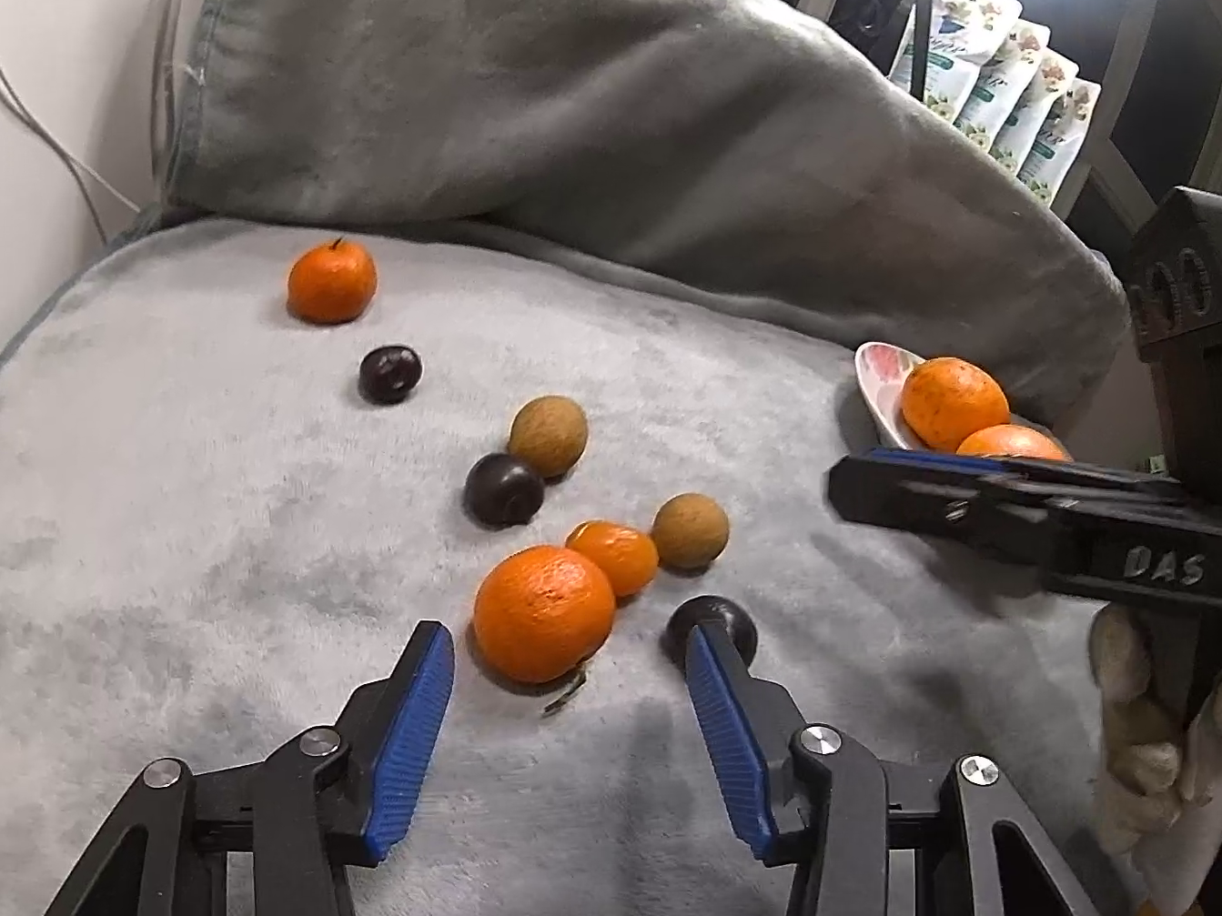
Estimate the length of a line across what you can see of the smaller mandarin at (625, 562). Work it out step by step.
True span ≈ 2.5 cm
Opposite edges: (590, 521), (646, 586)
Span in the image = √((646 - 590)² + (586 - 521)²) = 86 px
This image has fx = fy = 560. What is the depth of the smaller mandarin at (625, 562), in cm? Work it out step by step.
Depth = focal length × true span / span in the image = 560 × 2.5 / 86 = 16.3 cm
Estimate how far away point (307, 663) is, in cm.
12.6
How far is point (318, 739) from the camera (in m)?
0.07
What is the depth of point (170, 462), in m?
0.15
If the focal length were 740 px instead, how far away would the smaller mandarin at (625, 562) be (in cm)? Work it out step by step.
Depth = focal length × true span / span in the image = 740 × 2.5 / 86 = 21.5 cm
